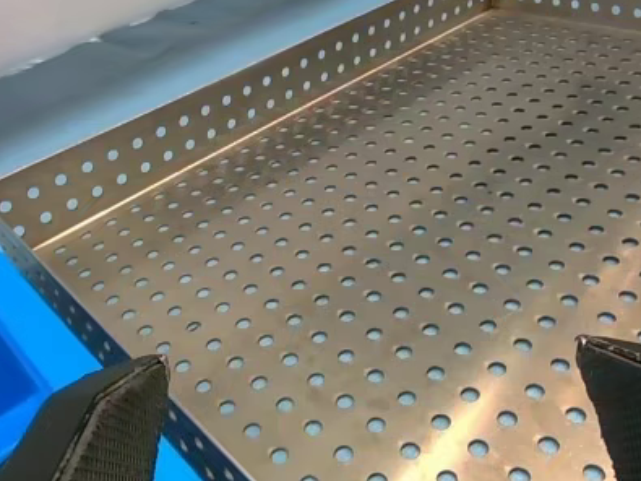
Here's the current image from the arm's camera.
Q: Estimate depth: the point at <286, 138>. I need it in inches. Answer in a sentence.
A: I'd say 17.9 in.
Q: Estimate depth: the point at <387, 20>. I need it in inches. Answer in a sentence.
A: I'd say 20.1 in.
Q: Estimate depth: the point at <119, 394>. I need it in inches. Answer in a sentence.
A: I'd say 3.3 in.
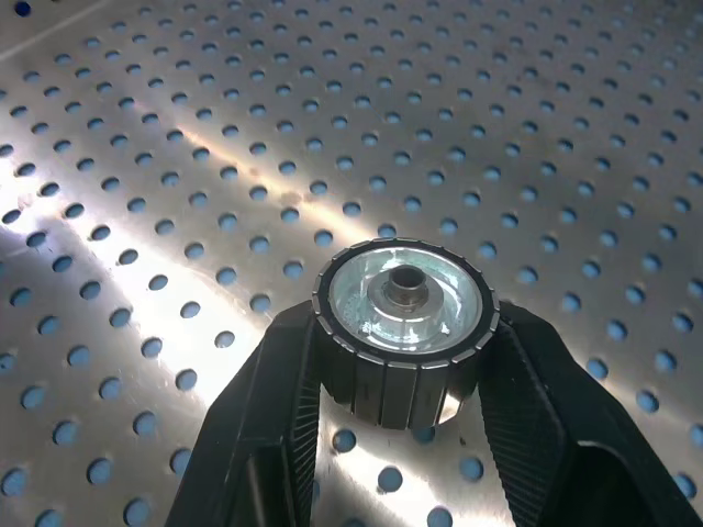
Q: Estimate depth: the point at <49, 83>. I need it in inches. Answer in a sentence.
A: I'd say 8.5 in.
Q: Estimate depth: the point at <654, 267>. I need it in inches. Answer in a sentence.
A: I'd say 6.4 in.
Q: Estimate depth: the point at <113, 254>. I need it in inches. Answer in a sentence.
A: I'd say 6.5 in.
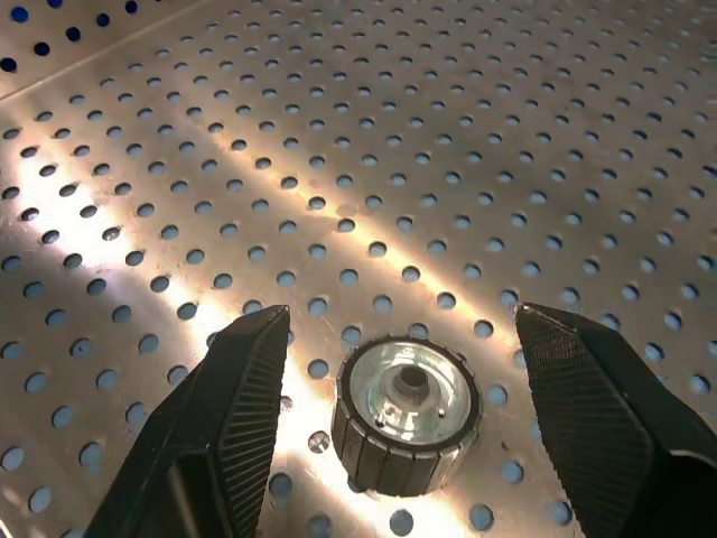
Q: Estimate depth: the point at <558, 142>. I need it in inches. Answer in a sentence.
A: I'd say 8.2 in.
Q: Estimate depth: the point at <660, 239>. I need it in inches. Answer in a sentence.
A: I'd say 7.3 in.
Q: Estimate depth: the point at <482, 327>. I need it in inches. Answer in a sentence.
A: I'd say 6.1 in.
